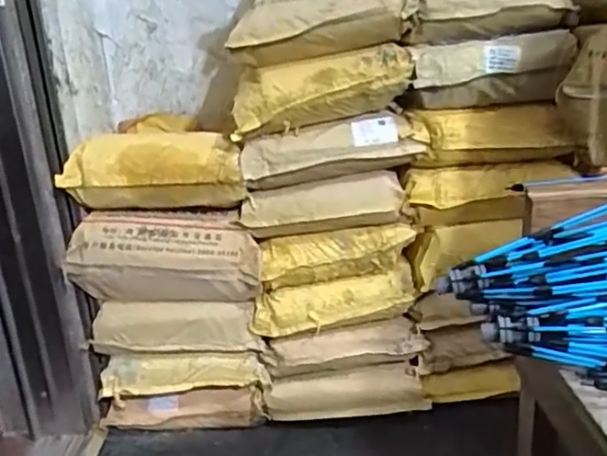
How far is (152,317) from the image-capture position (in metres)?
1.456

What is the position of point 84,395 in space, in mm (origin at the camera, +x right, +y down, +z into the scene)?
(-559, 429, 1522)

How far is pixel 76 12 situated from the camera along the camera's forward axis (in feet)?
4.856

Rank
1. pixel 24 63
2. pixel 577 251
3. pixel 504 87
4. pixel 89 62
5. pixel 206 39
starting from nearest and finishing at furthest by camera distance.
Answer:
pixel 577 251
pixel 24 63
pixel 504 87
pixel 89 62
pixel 206 39

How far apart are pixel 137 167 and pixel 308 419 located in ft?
2.501

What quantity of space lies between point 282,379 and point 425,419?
1.228ft

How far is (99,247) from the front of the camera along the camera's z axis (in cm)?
138.5

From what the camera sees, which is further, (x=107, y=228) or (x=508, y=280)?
(x=107, y=228)

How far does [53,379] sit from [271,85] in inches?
36.22

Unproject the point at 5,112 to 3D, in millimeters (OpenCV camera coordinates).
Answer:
(-649, -251, 1294)

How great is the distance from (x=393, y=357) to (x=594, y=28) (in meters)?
0.924

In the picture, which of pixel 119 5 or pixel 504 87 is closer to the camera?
pixel 504 87

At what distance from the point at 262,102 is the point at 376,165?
32.6 centimetres

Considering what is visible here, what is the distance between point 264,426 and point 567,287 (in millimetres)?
1255

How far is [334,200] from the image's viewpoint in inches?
56.34

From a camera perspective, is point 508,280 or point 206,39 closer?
point 508,280

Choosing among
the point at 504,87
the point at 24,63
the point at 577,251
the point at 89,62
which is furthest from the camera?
the point at 89,62

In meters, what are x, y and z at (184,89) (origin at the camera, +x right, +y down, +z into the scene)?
(-0.348, -0.403, 1.734)

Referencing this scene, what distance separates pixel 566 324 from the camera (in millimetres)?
395

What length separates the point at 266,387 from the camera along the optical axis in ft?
4.966

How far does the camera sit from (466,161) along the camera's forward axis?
145.5 cm

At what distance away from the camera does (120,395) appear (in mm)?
1453

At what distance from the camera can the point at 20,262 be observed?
4.641 feet
